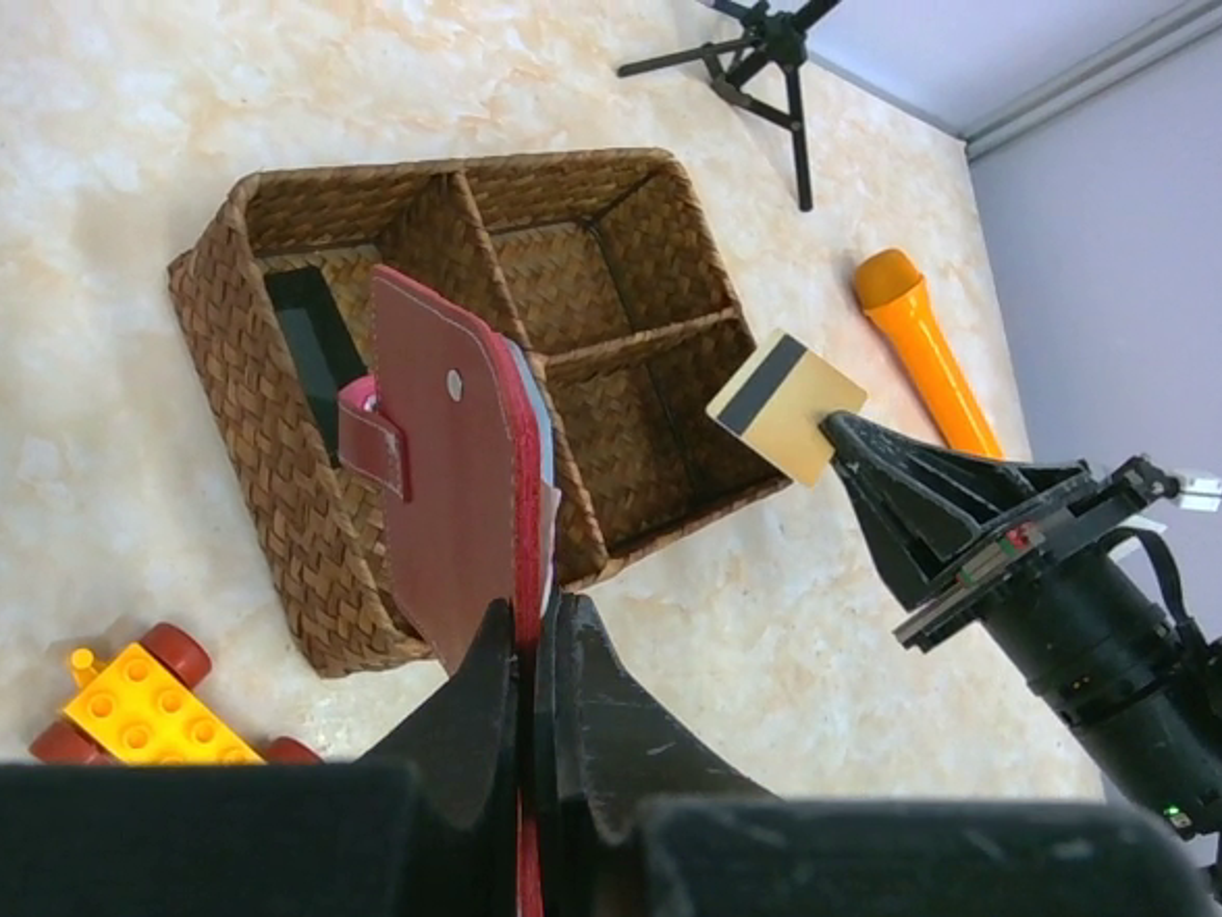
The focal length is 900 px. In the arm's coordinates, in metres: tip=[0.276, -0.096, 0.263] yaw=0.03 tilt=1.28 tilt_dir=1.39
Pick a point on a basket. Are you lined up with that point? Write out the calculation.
Basket: pixel (560, 244)
Going straight down, the gripper lands at: (192, 721)
Error right in the image ≈ 0.175 m
Error up in the image ≈ 0.281 m
Image right, in the arm's axes = (cos(yaw), sin(yaw)) = (cos(0.03), sin(0.03)) = (1.000, 0.030)
Image up, in the arm's axes = (-sin(yaw), cos(yaw)) = (-0.030, 1.000)
Move = error right * image right + error up * image up = 0.175 * (1.000, 0.030) + 0.281 * (-0.030, 1.000) = (0.167, 0.286) m
New position = tip + move = (0.276, -0.096) + (0.167, 0.286) = (0.443, 0.190) m
Distance to move = sqrt(0.167^2 + 0.286^2) = 0.331 m
Lined up (within 0.02 m)? 0.331 >= 0.02, so no
